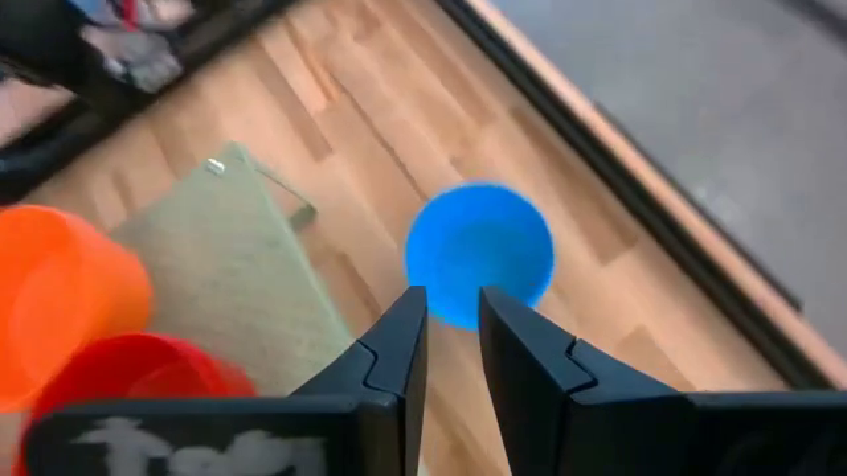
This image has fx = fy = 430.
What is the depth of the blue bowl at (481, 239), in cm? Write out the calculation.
Actual size ≈ 12.2 cm
Edges: (411, 282), (546, 224)
Apparent size = √((546 - 411)² + (282 - 224)²) = 147 px
Depth = focal length · actual size / apparent size = 430 · 12.2 / 147 = 35.7 cm
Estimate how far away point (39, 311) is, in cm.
27.6
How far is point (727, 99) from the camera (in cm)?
124.2
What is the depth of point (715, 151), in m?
1.21
